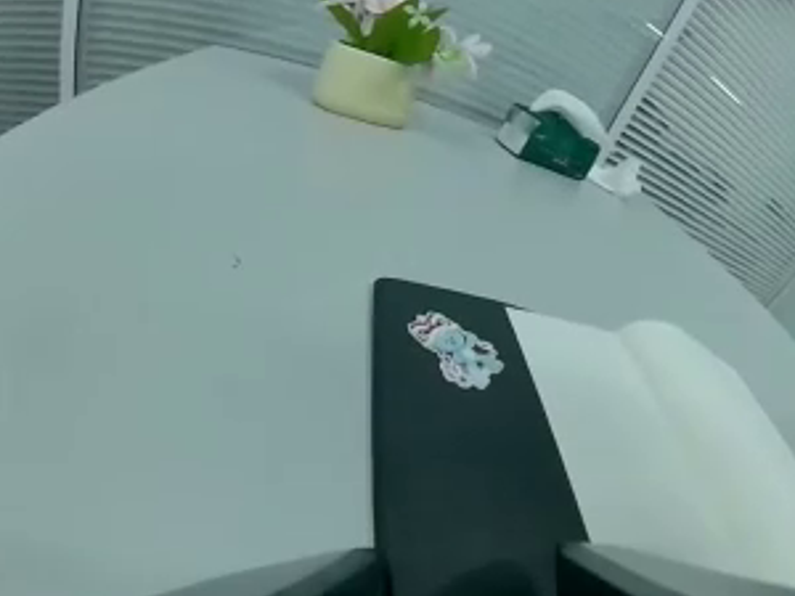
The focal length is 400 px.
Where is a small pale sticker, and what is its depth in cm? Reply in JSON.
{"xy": [451, 348], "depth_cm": 17.7}
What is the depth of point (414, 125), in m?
0.500
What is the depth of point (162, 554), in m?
0.081
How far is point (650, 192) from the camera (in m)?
0.891
